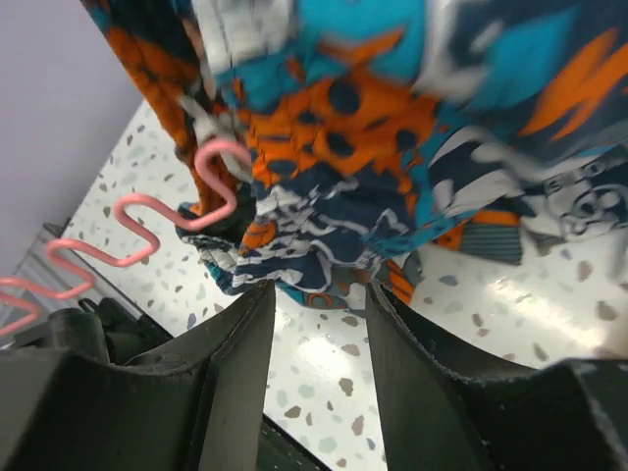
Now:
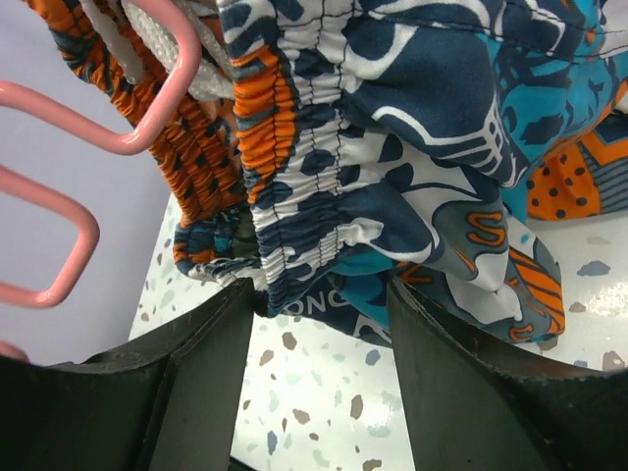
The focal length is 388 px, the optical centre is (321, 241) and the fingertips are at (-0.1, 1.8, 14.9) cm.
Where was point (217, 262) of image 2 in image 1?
[202, 239]
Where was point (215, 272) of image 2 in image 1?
[199, 247]
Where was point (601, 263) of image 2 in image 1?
[454, 278]
